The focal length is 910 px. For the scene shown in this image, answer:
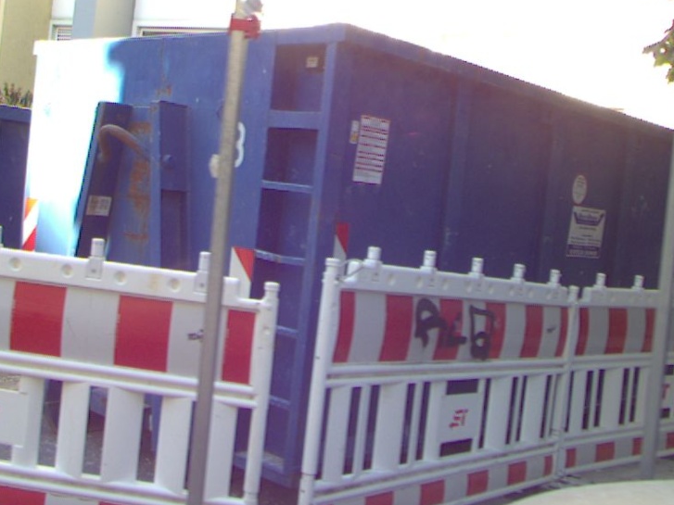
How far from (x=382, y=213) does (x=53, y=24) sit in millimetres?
10760

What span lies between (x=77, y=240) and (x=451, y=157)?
1952 millimetres

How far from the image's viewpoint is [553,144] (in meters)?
5.30

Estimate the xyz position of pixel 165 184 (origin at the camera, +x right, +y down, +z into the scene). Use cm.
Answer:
(-81, -31, 426)

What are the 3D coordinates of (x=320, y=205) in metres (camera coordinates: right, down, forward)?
(-0.08, -0.20, 3.86)

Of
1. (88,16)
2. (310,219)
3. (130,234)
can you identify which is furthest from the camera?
(88,16)

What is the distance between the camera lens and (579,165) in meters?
5.57

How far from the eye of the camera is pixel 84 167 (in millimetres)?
4948

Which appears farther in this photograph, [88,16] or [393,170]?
[88,16]

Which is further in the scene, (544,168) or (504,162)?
(544,168)

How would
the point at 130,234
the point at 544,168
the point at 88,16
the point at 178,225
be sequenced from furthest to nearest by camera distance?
1. the point at 88,16
2. the point at 544,168
3. the point at 130,234
4. the point at 178,225

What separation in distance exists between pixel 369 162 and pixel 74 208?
1.87 metres

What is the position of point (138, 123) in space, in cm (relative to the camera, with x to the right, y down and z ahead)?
(-102, -64, 463)

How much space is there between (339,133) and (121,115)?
1367mm

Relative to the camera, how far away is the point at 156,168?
424 cm

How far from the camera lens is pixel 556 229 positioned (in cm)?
540

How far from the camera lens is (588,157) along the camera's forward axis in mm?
5648

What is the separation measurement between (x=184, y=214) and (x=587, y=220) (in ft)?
8.70

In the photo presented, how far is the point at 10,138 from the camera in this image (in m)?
6.36

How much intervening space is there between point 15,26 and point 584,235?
9992 millimetres

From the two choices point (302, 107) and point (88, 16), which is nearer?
point (302, 107)

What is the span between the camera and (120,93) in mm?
4760

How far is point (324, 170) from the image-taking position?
385 centimetres
